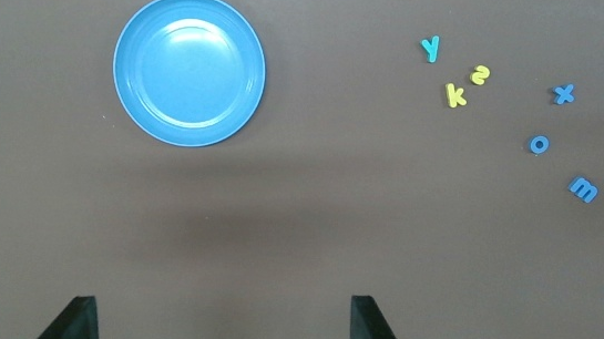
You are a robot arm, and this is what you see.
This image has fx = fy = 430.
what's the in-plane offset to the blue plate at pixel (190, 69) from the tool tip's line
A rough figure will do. left 7 centimetres, up 12 centimetres
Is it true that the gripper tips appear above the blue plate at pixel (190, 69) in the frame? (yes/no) no
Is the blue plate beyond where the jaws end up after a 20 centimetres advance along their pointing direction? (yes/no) yes
